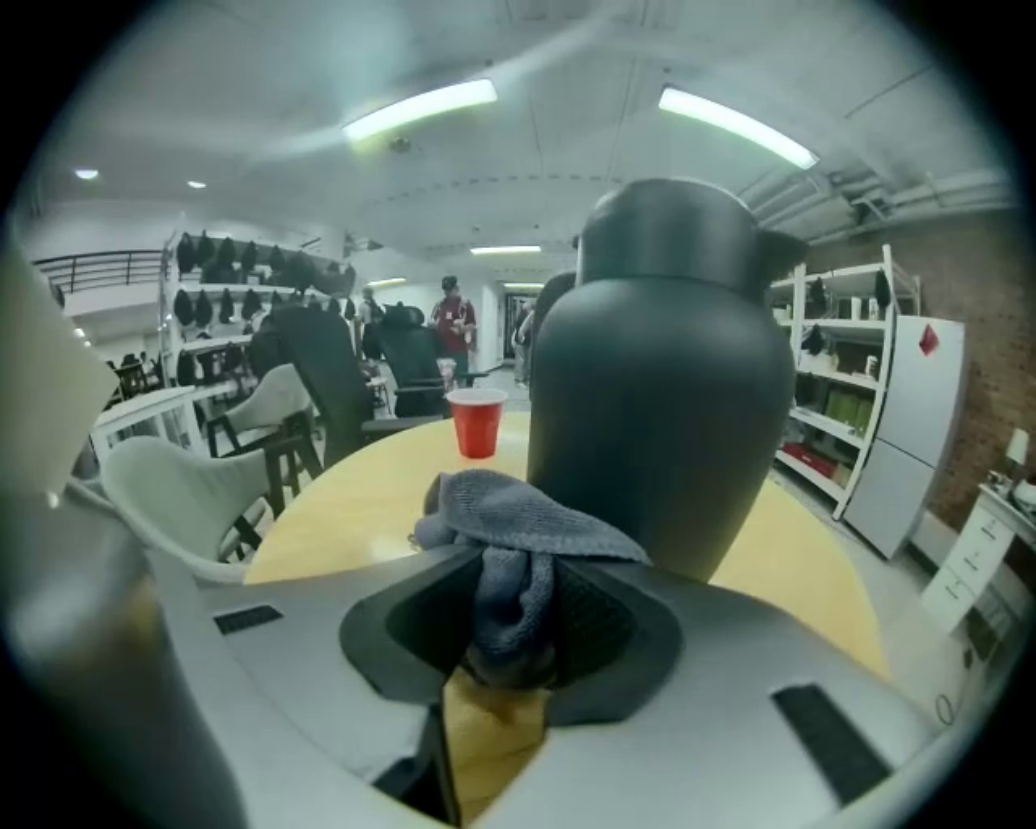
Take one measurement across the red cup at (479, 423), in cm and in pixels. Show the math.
Actual size ~ 5.6 cm
Edge pixels: (454, 423), (499, 423)
Size in pixels = 499 - 454 = 45 px
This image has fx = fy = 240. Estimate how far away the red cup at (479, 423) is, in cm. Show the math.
Depth = focal length * actual size / size in pixels = 240 * 5.6 / 45 = 29.9 cm
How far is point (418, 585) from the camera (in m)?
0.069
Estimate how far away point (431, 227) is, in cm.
358.8
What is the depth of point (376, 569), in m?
0.072
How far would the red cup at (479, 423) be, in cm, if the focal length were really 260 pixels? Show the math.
Depth = focal length * actual size / size in pixels = 260 * 5.6 / 45 = 32.4 cm
